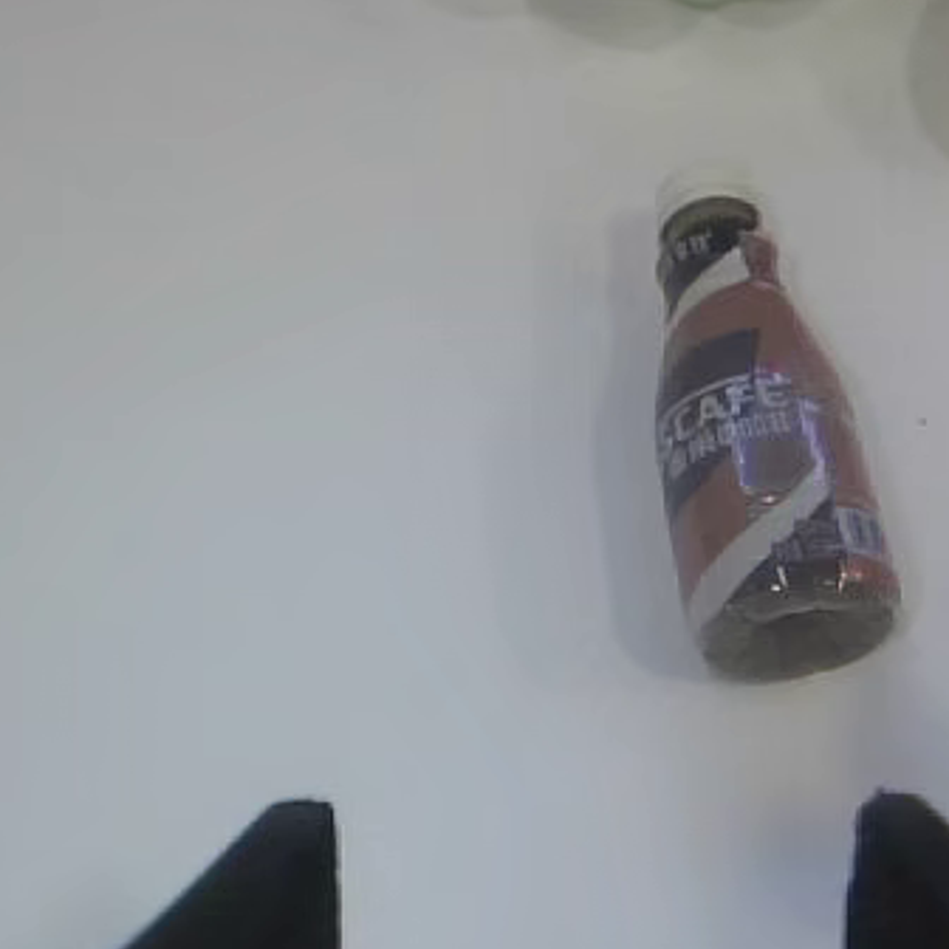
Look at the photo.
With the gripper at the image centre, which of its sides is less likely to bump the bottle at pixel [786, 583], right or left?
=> left
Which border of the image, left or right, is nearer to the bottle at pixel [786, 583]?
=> right
